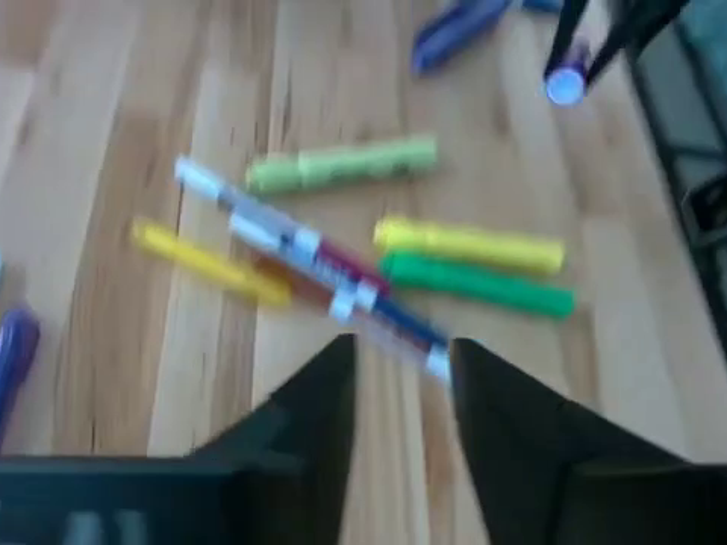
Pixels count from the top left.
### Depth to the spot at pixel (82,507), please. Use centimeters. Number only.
3.5

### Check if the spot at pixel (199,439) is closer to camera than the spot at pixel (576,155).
Yes

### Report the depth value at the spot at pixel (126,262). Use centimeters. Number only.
24.9

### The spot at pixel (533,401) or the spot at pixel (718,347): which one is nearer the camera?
spot at pixel (533,401)

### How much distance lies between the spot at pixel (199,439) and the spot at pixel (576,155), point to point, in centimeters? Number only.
33.0

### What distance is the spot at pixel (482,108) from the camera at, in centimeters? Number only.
37.0

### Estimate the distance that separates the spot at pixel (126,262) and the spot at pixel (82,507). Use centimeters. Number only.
23.7

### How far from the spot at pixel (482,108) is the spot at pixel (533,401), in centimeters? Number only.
33.5

